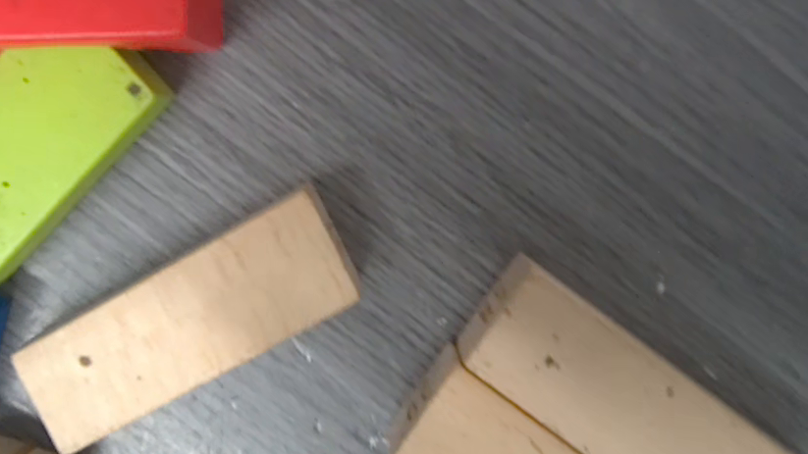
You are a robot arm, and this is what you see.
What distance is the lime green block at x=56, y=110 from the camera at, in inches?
Around 5.4 inches.
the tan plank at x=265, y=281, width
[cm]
Around 2.4 centimeters.
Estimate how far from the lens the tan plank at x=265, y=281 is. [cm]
Around 13.7 centimeters.
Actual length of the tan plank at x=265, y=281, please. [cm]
Around 7.5 centimeters.
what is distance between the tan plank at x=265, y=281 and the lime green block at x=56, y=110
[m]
Around 0.055 meters.
